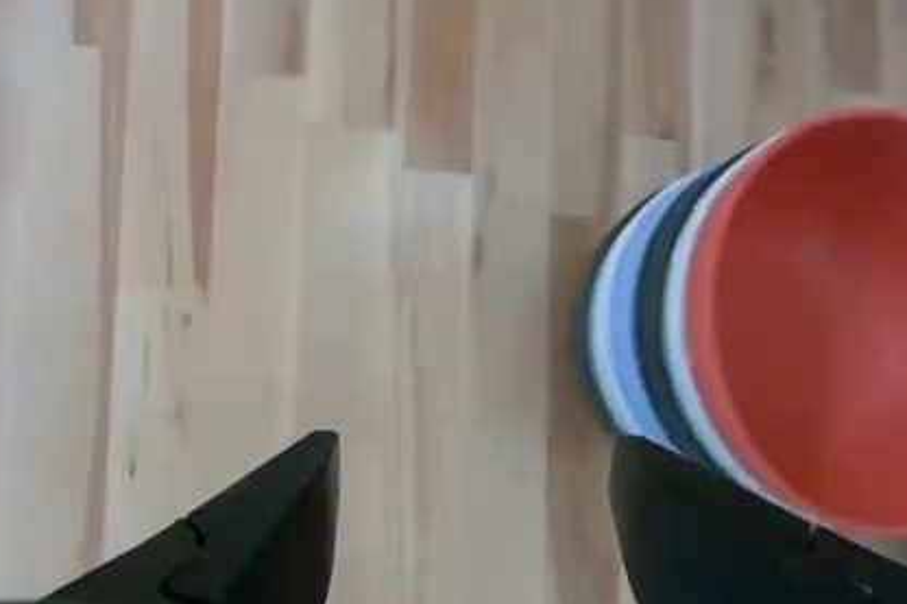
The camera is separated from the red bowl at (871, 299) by 311 mm.
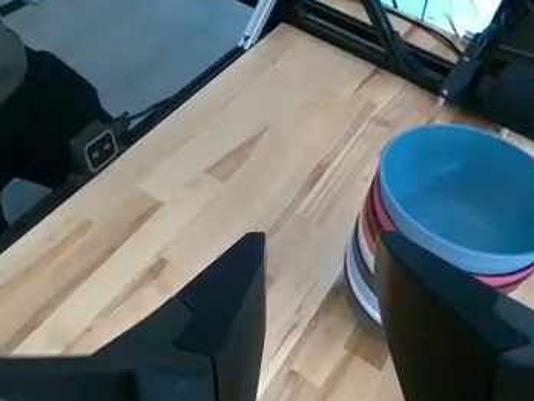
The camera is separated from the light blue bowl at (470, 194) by 448 mm.
